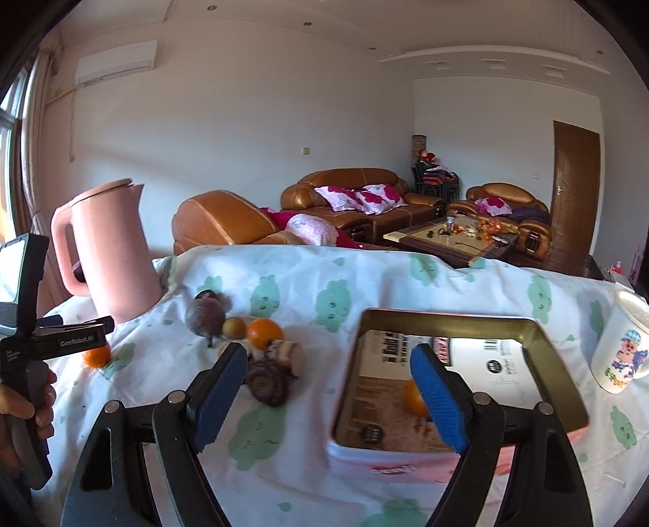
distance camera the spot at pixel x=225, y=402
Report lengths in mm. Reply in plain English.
The spot at pixel x=225, y=402 lies at roughly 82 mm from the camera.
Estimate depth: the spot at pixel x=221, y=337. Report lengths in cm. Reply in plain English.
The spot at pixel x=221, y=337 appears at a camera distance of 27.6 cm.
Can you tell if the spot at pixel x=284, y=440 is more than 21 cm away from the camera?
no
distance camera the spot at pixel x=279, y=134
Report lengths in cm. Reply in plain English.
The distance between the lens and the spot at pixel x=279, y=134 is 236.9 cm.
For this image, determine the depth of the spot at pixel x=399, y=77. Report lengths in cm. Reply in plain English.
The camera sees the spot at pixel x=399, y=77 at a depth of 324.1 cm.
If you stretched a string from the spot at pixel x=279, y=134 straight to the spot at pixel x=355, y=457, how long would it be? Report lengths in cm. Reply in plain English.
The real-world distance between the spot at pixel x=279, y=134 and the spot at pixel x=355, y=457 is approximately 287.1 cm.
